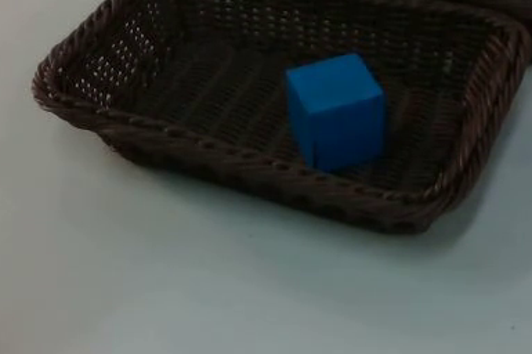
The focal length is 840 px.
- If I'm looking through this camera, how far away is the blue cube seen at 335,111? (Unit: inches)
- Around 20.1 in.
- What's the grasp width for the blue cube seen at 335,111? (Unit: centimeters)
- Just about 6.4 cm.
